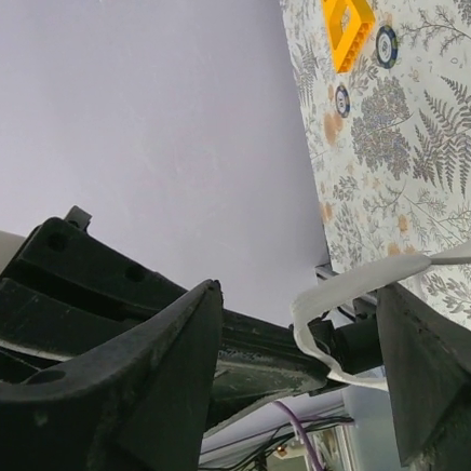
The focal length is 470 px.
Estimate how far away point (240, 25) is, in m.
0.83
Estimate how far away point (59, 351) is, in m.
0.16
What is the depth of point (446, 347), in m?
0.09
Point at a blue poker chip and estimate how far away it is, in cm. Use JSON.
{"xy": [387, 41], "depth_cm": 44.6}
